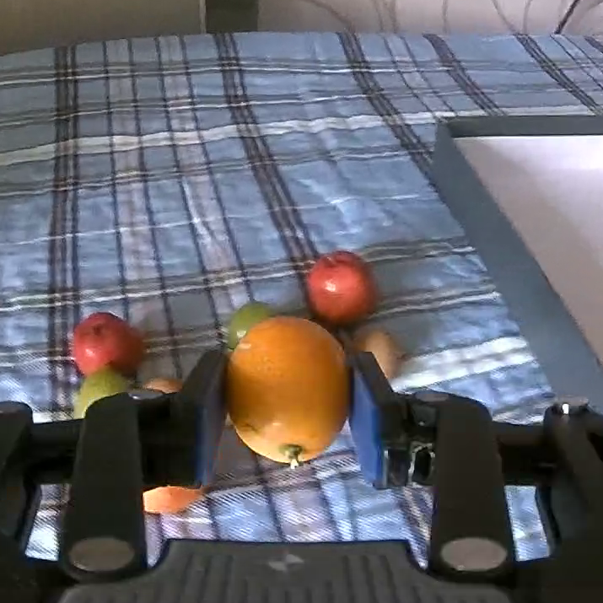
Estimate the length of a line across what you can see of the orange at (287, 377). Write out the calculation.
True size: about 3.3 cm
Edges: (287, 316), (287, 462)
Apparent size = 462 - 316 = 146 px
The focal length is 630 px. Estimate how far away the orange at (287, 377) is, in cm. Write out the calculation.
Depth = focal length * true size / apparent size = 630 * 3.3 / 146 = 14.2 cm
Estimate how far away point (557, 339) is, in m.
0.247
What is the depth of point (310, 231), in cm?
34.8
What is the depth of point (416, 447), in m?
0.101
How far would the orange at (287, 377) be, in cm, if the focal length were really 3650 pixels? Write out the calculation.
Depth = focal length * true size / apparent size = 3650 * 3.3 / 146 = 82.5 cm
